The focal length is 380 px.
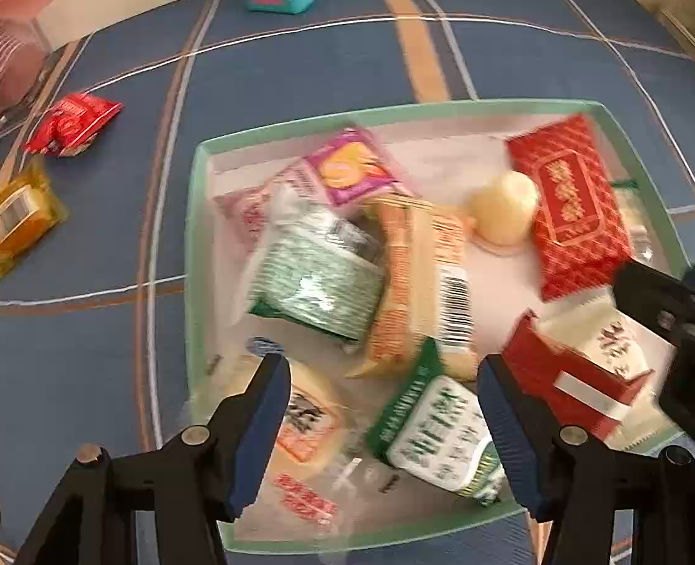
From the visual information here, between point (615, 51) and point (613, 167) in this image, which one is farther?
point (615, 51)

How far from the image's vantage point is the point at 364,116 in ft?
0.720

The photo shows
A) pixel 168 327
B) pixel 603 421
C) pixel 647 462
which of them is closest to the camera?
pixel 647 462

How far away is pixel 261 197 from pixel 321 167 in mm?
35

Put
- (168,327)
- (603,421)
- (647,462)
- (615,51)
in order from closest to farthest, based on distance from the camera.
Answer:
(647,462) < (603,421) < (168,327) < (615,51)

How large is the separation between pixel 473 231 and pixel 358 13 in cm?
25.2

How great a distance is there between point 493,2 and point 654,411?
0.408m

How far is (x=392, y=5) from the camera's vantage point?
0.303m

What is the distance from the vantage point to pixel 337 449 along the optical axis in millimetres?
144

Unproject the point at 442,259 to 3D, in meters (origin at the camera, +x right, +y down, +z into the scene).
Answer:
(0.044, -0.011, 0.171)

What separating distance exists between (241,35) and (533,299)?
1.111 feet

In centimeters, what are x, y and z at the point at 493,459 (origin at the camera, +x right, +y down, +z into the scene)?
(6.1, 7.7, 14.3)

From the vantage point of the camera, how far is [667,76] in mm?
271

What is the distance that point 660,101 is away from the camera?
0.255 meters

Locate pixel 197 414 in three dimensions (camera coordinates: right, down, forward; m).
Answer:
(-0.069, 0.060, 0.157)

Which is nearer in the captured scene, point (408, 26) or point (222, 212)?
point (222, 212)

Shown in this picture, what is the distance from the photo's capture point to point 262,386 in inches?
3.69

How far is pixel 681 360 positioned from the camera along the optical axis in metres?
0.050

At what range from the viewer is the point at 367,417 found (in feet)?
0.506

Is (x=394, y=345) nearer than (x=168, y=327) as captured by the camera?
Yes

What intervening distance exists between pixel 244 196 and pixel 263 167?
0.052m

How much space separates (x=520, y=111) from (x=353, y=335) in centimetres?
19.0

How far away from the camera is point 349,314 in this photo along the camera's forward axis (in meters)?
0.179
